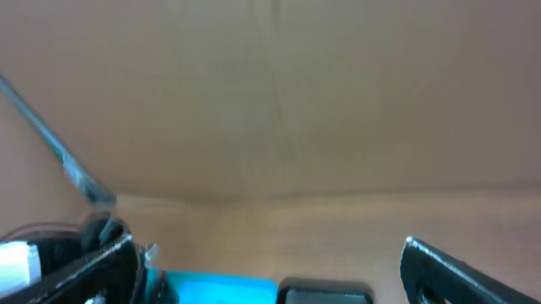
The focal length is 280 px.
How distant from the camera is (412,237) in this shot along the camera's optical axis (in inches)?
25.31

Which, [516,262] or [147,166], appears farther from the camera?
[147,166]

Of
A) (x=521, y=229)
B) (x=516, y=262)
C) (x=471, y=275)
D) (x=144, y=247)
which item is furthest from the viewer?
(x=144, y=247)

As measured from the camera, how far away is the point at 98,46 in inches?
24.54

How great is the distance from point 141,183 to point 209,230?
28.5cm

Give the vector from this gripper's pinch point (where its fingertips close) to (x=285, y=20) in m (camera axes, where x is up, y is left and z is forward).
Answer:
(0.279, -0.032, 0.416)

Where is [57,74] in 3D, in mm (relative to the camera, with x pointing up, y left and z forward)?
(196, 543, 698)

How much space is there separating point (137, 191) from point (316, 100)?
27.44 inches

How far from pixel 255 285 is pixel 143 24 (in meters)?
0.63

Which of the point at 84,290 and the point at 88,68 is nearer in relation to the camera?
the point at 84,290

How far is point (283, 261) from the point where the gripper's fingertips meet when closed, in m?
0.63

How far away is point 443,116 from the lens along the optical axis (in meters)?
0.58

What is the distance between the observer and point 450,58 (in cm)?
50.5

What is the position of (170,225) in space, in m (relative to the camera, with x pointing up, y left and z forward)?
(-0.249, 0.324, 0.905)

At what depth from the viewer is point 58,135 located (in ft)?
2.77

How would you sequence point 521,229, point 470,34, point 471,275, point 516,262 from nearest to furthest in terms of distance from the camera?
point 471,275
point 470,34
point 516,262
point 521,229

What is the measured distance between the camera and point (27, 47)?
26.11 inches

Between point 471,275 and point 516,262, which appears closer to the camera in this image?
point 471,275

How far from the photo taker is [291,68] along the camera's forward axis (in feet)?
1.87

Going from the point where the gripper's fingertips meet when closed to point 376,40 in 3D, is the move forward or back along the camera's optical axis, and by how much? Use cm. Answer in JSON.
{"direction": "forward", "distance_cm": 41.0}

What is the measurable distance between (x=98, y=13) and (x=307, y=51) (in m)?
0.45

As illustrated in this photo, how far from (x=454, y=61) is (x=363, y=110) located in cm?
18.5

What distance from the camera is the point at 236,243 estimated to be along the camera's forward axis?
768 millimetres

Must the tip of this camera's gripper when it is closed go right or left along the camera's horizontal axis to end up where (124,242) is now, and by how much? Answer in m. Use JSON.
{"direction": "left", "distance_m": 0.046}

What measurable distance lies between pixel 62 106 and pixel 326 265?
2.714 feet

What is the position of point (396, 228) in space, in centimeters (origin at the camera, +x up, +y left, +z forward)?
(-19.3, -31.7, 67.7)

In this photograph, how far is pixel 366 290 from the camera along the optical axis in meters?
0.57
